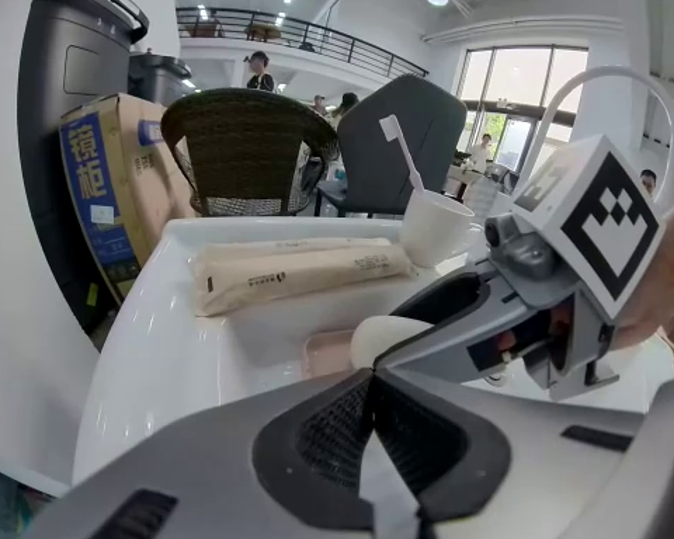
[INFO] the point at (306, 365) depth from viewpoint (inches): 7.0
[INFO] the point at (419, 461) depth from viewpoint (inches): 2.7
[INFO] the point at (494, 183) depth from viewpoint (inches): 53.5
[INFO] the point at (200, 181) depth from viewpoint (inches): 19.6
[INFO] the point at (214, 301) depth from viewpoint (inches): 5.8
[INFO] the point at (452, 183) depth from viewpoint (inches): 66.0
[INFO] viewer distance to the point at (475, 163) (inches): 56.8
